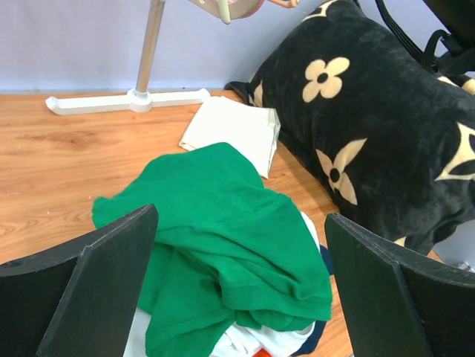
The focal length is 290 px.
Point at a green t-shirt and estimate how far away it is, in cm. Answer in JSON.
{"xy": [236, 258], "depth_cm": 22.9}
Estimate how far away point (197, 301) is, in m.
0.247
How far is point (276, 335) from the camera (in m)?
0.282
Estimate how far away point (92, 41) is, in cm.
61.3
